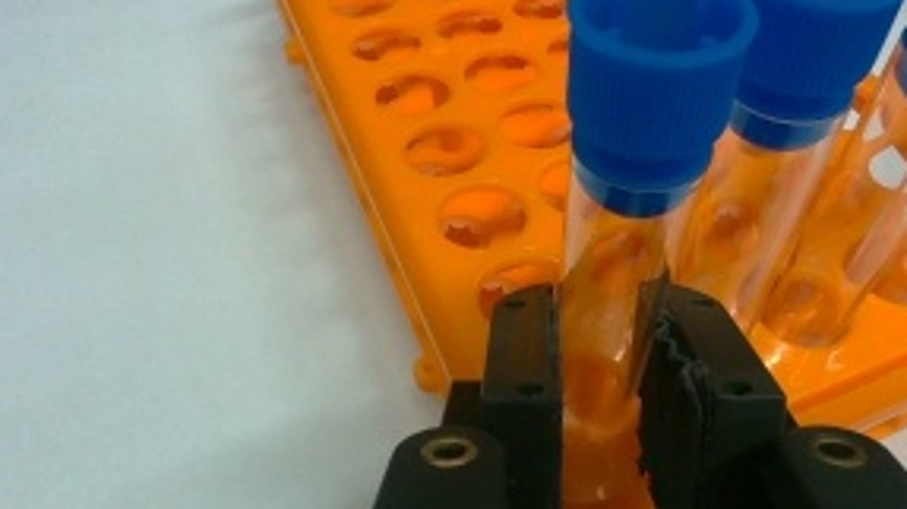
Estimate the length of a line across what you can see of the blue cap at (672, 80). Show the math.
True size ≈ 1.3 cm
Opposite edges: (570, 80), (734, 80)
Apparent size = 734 − 570 = 164 px
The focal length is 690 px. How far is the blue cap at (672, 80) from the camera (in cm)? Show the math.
Depth = focal length × true size ÷ apparent size = 690 × 1.3 ÷ 164 = 5.5 cm
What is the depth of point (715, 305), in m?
0.092
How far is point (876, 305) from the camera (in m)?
0.126
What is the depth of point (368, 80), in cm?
16.6
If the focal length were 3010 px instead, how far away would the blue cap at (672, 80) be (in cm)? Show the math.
Depth = focal length × true size ÷ apparent size = 3010 × 1.3 ÷ 164 = 23.9 cm
